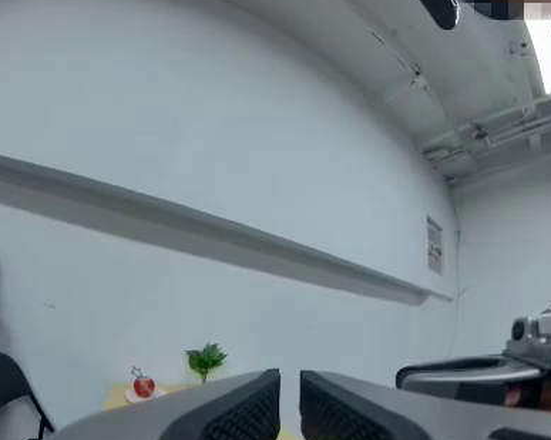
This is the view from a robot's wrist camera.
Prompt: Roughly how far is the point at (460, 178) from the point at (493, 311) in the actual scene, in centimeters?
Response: 191.2 cm

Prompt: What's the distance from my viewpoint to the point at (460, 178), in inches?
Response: 100.3 in

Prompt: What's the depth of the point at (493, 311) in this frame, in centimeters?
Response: 159.2 cm

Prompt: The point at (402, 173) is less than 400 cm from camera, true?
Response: yep

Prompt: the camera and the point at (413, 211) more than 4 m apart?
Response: nope

